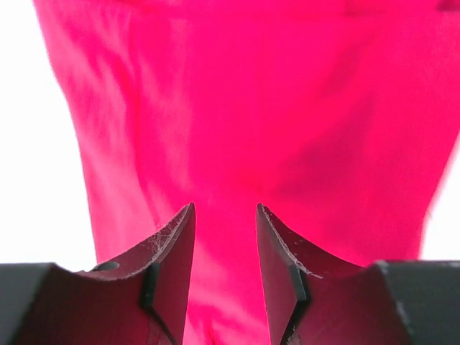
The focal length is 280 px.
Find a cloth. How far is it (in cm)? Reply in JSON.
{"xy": [237, 108], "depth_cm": 16.6}
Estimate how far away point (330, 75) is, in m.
0.14
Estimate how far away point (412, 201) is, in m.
0.14
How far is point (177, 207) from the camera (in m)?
0.20
